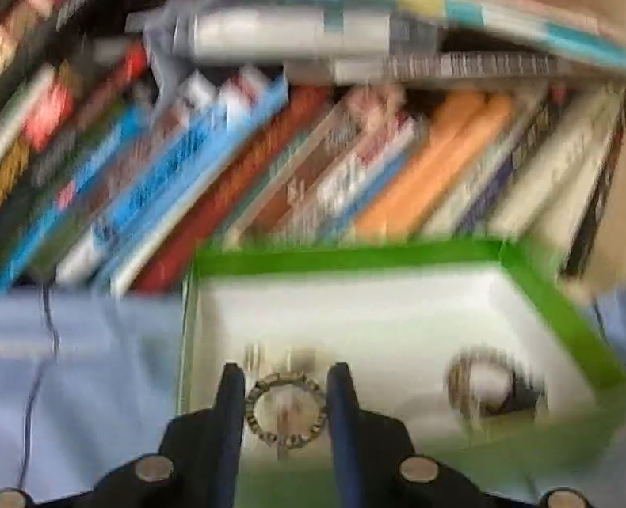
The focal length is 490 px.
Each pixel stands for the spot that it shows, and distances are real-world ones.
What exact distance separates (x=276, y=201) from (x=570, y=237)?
0.963ft

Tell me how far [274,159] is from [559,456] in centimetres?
29.3

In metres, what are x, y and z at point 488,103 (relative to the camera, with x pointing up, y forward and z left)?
(0.123, 0.370, -0.145)

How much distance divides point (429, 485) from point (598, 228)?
47.7cm

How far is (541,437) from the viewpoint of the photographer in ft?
0.792

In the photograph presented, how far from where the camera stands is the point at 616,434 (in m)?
0.300

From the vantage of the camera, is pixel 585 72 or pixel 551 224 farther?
pixel 551 224

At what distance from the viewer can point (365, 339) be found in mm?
400

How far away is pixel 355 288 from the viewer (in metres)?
0.414

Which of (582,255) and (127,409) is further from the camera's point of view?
(582,255)

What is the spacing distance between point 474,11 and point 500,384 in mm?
269

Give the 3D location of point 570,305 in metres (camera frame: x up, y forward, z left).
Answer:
(-0.038, 0.326, -0.193)

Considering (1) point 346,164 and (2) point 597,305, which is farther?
(2) point 597,305

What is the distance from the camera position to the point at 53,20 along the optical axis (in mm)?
274

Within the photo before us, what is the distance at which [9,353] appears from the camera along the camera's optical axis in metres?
0.354

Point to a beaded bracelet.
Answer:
(260, 424)

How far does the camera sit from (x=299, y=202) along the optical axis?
0.387 meters

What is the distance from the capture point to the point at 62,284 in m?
0.401

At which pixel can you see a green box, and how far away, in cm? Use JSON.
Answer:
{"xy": [593, 337], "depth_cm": 29.8}
